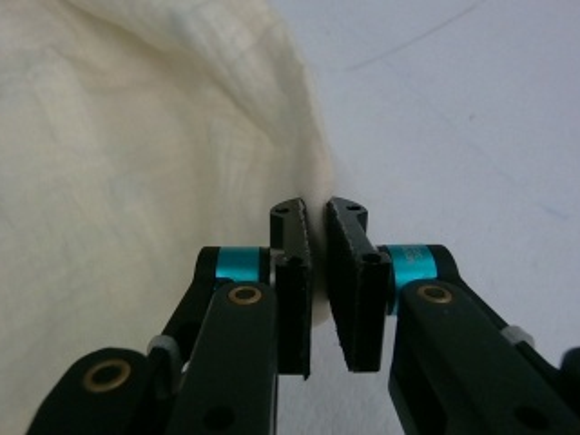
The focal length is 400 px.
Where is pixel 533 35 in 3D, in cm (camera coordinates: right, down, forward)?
(13.5, -10.1, 22.3)

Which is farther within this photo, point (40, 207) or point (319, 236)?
point (40, 207)

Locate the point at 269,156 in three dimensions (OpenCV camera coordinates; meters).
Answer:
(-0.008, -0.023, 0.149)

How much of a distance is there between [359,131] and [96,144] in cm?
11.9

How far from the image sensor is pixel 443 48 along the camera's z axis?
0.21 m

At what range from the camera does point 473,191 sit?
176 mm

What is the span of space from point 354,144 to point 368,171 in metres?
0.01

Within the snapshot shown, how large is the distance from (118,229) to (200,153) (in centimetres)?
4.6

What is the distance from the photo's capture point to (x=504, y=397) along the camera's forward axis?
0.05 meters

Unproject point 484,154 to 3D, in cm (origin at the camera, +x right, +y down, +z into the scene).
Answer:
(9.0, -2.9, 18.5)

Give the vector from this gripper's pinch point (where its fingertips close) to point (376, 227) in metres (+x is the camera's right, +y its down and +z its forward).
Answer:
(0.031, -0.002, 0.051)

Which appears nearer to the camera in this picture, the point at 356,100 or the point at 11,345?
the point at 11,345

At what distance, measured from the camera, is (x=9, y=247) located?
0.15 meters

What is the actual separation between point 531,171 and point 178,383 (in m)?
0.18

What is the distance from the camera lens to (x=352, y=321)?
0.08 m

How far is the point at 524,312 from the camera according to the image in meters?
0.15

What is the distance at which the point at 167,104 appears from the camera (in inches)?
6.97

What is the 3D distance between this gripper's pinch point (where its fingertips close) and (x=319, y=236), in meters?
0.007

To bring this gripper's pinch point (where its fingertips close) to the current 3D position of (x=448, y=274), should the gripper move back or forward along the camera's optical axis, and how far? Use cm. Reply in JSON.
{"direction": "back", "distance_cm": 3.3}

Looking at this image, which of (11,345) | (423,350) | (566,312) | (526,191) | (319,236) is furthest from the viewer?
(526,191)

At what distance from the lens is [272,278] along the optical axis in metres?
0.08

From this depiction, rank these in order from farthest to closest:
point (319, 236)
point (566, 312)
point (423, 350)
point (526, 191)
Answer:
1. point (526, 191)
2. point (566, 312)
3. point (319, 236)
4. point (423, 350)

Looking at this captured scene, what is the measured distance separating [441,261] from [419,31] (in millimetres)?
181

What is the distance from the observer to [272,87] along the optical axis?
5.56 inches

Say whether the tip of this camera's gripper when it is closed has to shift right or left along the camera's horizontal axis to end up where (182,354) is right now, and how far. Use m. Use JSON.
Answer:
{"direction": "left", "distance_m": 0.023}

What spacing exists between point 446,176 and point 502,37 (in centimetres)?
10.4

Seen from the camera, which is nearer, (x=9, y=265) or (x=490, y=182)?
(x=9, y=265)
